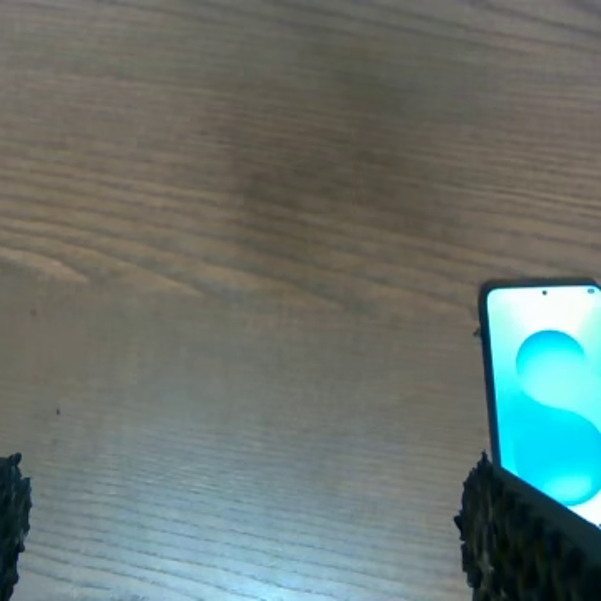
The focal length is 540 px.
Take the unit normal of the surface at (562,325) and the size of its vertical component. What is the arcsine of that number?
about 89 degrees
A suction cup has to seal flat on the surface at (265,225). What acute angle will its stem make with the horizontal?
about 90 degrees
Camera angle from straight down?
about 10 degrees
